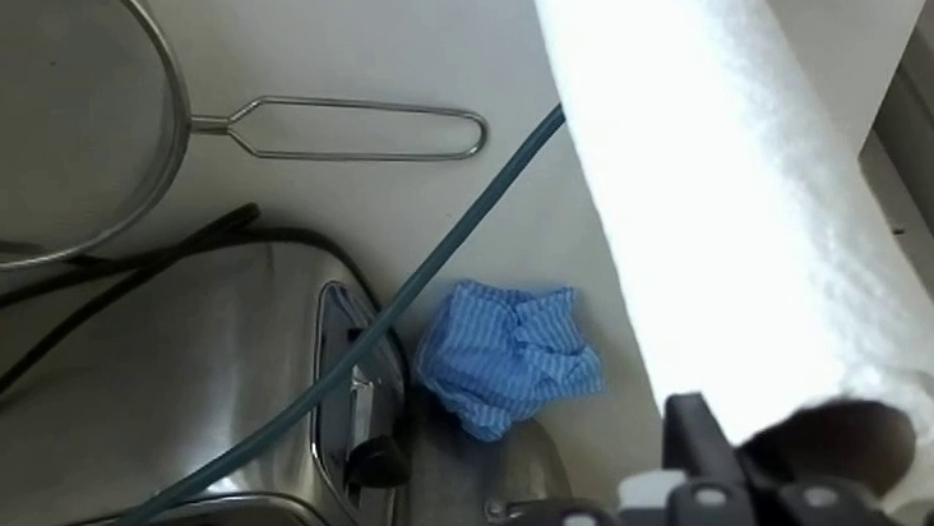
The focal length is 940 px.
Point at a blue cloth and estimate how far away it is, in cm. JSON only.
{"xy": [507, 358], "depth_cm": 62.3}
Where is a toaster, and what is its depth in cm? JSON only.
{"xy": [177, 370], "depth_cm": 50.6}
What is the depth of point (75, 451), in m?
0.492
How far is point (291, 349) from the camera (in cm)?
51.5
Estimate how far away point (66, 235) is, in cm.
54.2
